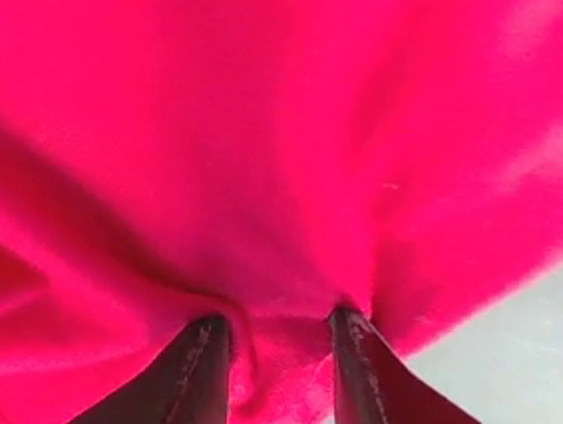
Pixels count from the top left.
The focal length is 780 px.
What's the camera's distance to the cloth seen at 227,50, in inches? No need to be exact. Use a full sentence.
In this image, the depth of the cloth seen at 227,50 is roughly 5 in.
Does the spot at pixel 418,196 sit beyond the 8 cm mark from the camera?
yes
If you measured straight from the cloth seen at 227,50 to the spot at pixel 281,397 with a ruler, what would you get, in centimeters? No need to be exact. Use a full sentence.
Taking depth into account, the cloth seen at 227,50 and the spot at pixel 281,397 are 7 cm apart.
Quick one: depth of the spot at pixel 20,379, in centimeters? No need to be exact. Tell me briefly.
The depth of the spot at pixel 20,379 is 16 cm.
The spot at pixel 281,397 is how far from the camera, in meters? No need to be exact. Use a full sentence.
The distance from the camera to the spot at pixel 281,397 is 0.16 m.
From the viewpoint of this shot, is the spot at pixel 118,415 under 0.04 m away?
no
